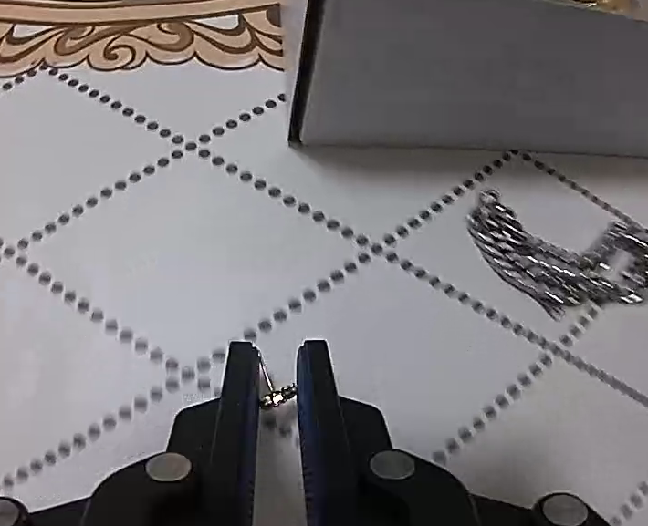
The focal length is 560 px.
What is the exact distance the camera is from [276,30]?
18.0cm

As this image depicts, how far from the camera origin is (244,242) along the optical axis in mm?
153

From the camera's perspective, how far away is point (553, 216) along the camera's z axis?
17.2cm

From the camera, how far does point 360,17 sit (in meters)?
0.114

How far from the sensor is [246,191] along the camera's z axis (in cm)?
15.9

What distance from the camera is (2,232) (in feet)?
0.467

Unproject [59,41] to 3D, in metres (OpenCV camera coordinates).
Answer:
(-0.091, -0.076, 0.167)

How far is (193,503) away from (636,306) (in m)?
0.154

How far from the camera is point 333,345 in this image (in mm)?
147

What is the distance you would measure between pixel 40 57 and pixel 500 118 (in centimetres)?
15.2

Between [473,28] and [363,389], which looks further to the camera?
[363,389]

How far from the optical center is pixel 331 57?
5.01 inches

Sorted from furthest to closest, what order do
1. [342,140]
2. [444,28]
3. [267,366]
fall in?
[342,140]
[267,366]
[444,28]

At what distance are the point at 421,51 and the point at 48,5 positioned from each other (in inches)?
5.46

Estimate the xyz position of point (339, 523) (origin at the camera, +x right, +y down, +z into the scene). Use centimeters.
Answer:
(0.3, 3.8, 7.6)

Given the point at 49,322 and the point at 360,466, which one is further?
the point at 49,322

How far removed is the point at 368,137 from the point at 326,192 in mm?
21

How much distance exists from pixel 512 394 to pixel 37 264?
0.452 feet

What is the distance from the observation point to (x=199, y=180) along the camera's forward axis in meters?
0.157

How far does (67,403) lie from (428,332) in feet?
0.323

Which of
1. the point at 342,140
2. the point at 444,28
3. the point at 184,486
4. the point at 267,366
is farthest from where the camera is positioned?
the point at 342,140

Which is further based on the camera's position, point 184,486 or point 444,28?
point 444,28

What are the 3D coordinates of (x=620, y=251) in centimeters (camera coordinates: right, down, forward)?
(10.0, -0.2, 17.1)
